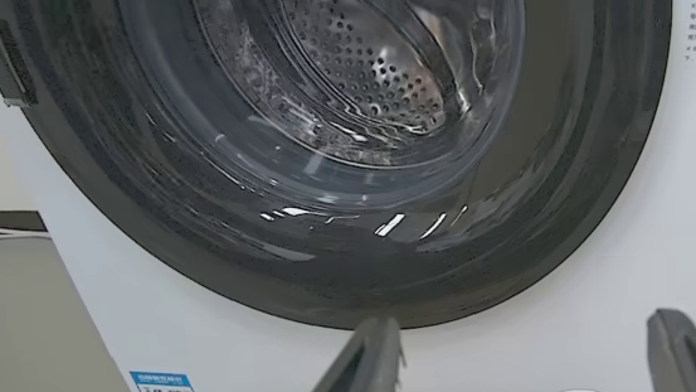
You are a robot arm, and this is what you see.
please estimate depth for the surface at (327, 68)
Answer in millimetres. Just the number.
508
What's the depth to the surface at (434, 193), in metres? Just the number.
0.482
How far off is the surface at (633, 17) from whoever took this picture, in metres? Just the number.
0.346
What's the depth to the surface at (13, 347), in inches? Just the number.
42.4
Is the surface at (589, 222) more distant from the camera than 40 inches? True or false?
False
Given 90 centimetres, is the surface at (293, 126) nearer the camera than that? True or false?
True
